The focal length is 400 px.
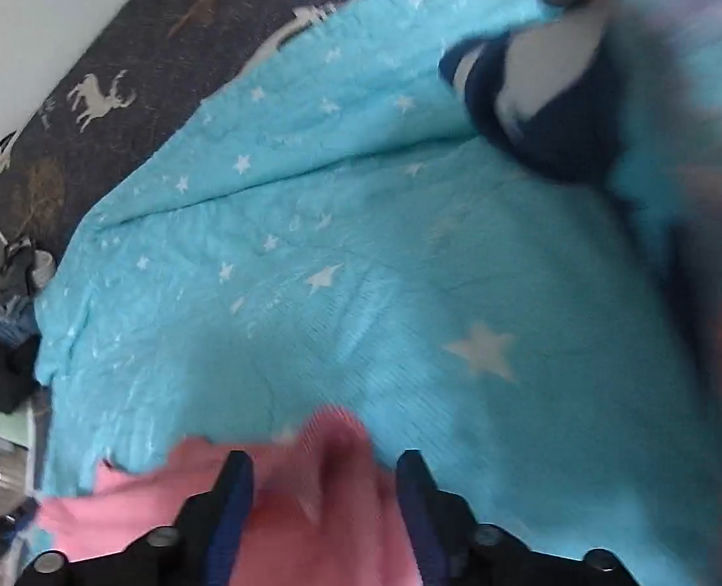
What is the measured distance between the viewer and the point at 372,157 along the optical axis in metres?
0.382

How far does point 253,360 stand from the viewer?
23.5 cm

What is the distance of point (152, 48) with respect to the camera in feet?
2.059

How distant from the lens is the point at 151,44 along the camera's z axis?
626mm

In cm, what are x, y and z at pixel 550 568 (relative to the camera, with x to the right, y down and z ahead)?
(4.5, 5.9, 6.6)

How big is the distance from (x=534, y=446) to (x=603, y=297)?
63mm

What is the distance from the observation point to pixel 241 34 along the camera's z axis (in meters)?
0.536

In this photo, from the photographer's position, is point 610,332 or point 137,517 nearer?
point 610,332

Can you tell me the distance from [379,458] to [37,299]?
1.099m

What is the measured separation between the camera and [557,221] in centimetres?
16.5

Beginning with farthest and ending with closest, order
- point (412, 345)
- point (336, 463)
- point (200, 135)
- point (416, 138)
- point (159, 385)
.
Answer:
point (200, 135)
point (416, 138)
point (159, 385)
point (412, 345)
point (336, 463)

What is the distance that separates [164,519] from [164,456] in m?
0.051

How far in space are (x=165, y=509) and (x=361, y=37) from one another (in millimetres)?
483

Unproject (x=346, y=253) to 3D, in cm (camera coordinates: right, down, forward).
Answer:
(-0.9, -2.6, 25.9)

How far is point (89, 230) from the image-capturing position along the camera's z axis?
0.723 m

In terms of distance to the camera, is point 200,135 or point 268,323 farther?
point 200,135

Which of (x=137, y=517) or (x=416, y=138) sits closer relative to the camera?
(x=137, y=517)

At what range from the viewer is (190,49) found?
0.590 metres

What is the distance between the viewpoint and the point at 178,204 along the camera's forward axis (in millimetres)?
515

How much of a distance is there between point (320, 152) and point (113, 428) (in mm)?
344

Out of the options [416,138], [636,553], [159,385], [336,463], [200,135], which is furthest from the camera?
[200,135]

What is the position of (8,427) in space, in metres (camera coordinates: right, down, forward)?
(-1.022, 0.344, 0.773)

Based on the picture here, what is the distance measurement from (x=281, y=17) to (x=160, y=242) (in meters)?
0.396
